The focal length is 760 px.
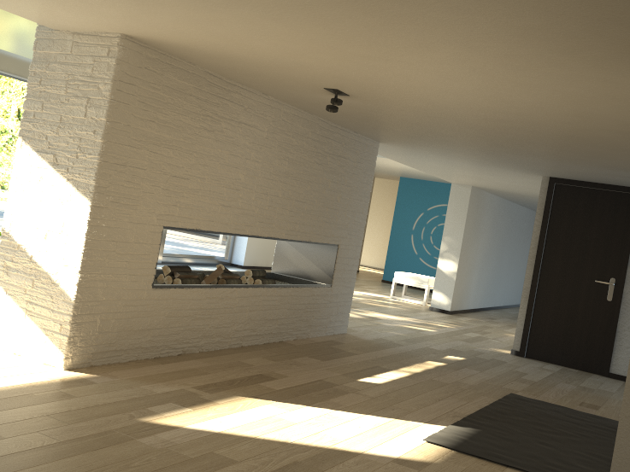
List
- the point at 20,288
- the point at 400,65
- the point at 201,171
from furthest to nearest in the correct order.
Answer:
1. the point at 201,171
2. the point at 20,288
3. the point at 400,65

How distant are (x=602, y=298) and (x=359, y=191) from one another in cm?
277

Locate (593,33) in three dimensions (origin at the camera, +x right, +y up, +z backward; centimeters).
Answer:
(103, 75, -275)

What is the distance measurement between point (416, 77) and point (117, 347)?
2.45m

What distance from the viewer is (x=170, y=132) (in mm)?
4827

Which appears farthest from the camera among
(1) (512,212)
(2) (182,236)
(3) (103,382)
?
(1) (512,212)

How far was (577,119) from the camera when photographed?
4501 millimetres

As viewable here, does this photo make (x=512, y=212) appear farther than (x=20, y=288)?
Yes

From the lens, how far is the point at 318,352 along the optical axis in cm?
633

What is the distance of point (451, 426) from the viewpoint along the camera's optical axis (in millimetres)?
4538

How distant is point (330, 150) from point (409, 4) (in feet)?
12.9

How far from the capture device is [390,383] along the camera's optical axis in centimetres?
554

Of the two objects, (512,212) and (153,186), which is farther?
(512,212)

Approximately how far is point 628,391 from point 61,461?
2283 mm

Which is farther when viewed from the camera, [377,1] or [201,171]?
[201,171]

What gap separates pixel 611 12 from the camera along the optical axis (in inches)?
97.8

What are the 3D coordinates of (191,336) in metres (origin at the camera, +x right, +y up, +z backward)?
(-0.87, -0.71, -5.40)

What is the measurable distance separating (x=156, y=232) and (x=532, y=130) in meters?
2.62

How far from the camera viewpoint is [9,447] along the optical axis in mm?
3061

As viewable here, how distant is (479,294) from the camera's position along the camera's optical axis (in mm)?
12550

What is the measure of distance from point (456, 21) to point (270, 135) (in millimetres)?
3060

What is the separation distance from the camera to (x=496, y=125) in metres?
5.26

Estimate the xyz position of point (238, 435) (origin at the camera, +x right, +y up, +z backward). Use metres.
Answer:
(-0.37, -0.97, -3.71)
